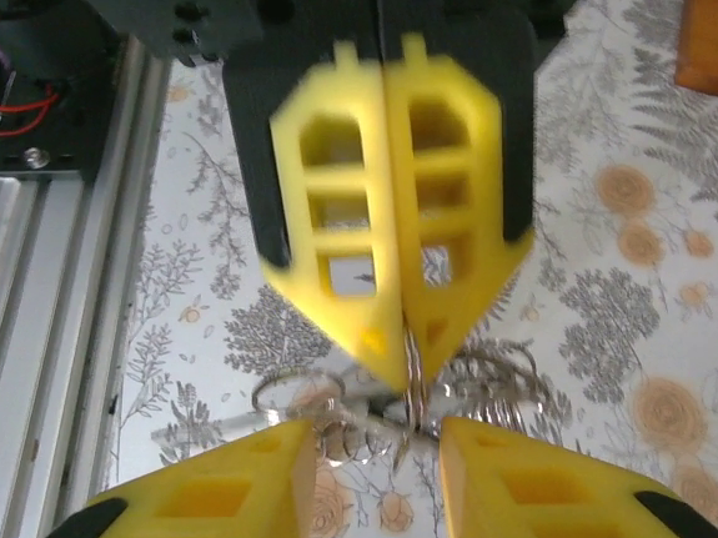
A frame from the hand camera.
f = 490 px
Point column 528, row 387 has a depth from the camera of 27 cm.
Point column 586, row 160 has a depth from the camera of 33 cm.
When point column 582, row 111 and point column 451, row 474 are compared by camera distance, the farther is point column 582, row 111.
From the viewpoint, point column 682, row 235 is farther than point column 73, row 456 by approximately 4 cm.
